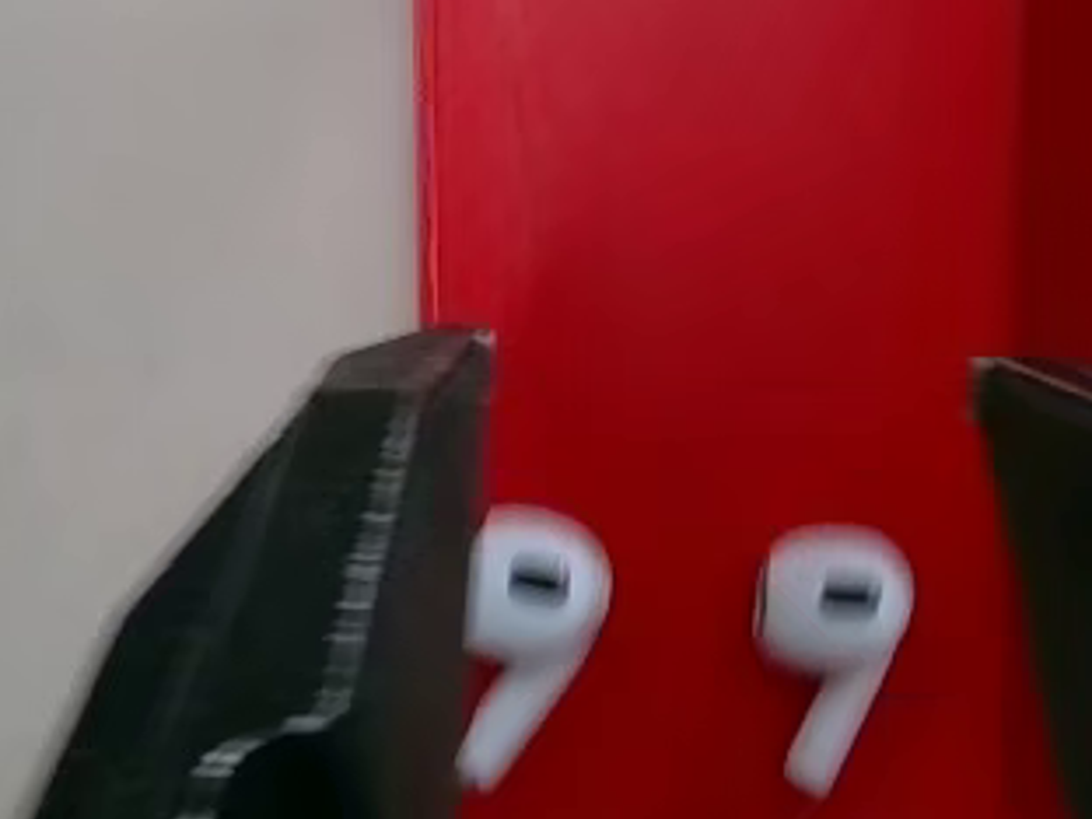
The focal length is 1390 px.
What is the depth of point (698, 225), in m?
0.165
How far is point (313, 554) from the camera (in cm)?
6.8
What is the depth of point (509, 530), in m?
0.158
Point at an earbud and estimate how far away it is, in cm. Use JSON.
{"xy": [841, 582], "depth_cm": 16.4}
